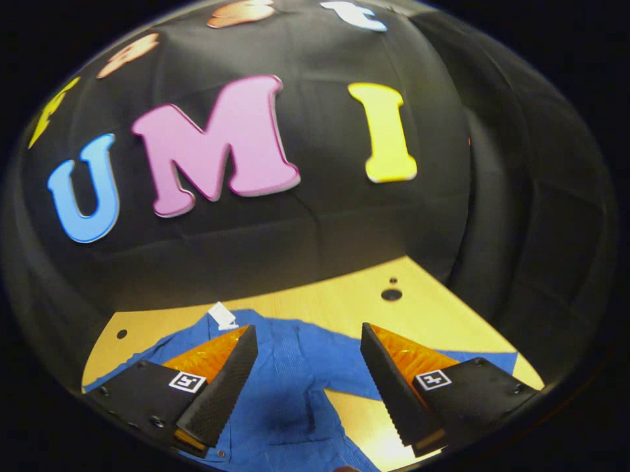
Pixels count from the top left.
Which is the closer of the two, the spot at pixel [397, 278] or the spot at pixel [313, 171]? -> spot at pixel [313, 171]
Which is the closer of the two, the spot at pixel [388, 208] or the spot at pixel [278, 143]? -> spot at pixel [278, 143]
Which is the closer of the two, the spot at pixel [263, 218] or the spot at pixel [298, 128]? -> spot at pixel [298, 128]
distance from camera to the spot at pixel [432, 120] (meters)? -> 0.48
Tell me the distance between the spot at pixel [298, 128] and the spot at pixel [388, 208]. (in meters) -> 0.34
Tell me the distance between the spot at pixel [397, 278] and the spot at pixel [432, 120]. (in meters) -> 0.55
